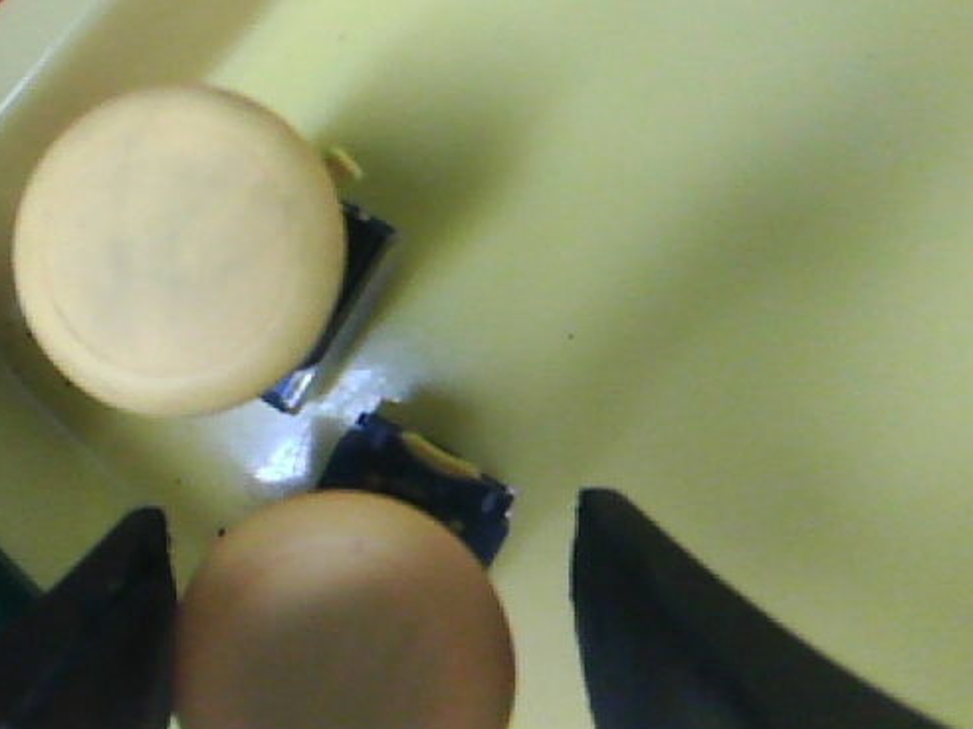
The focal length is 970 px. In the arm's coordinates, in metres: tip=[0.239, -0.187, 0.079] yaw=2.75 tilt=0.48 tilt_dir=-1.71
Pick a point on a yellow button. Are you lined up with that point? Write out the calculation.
Yellow button: at (179, 232)
Where the gripper would land: (389, 575)
Gap right in the image ≈ -0.023 m
Gap up in the image ≈ 0.040 m
Image right, in the arm's axes = (cos(yaw), sin(yaw)) = (cos(2.75), sin(2.75)) = (-0.924, 0.382)
Image up, in the arm's axes = (-sin(yaw), cos(yaw)) = (-0.382, -0.924)
Move = gap right × image right + gap up × image up = -0.023 × (-0.924, 0.382) + 0.040 × (-0.382, -0.924) = (0.006, -0.046) m
Goal = tip + move = (0.239, -0.187) + (0.006, -0.046) = (0.245, -0.233) m
Length of the move = √(0.006² + (-0.046)²) = 0.046 m
Lined up (within 0.02 m)? 0.046 ≥ 0.02, so no
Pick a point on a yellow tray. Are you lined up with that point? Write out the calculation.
Yellow tray: at (668, 107)
Where the gripper would land: (389, 575)
Gap right in the image ≈ 0.045 m
Gap up in the image ≈ 0.074 m
Image right, in the arm's axes = (cos(yaw), sin(yaw)) = (cos(2.75), sin(2.75)) = (-0.924, 0.382)
Image up, in the arm's axes = (-sin(yaw), cos(yaw)) = (-0.382, -0.924)
Move = gap right × image right + gap up × image up = 0.045 × (-0.924, 0.382) + 0.074 × (-0.382, -0.924) = (-0.070, -0.051) m
Goal = tip + move = (0.239, -0.187) + (-0.070, -0.051) = (0.169, -0.238) m
Length of the move = √((-0.070)² + (-0.051)²) = 0.087 m
Lined up (within 0.02 m)? 0.087 ≥ 0.02, so no
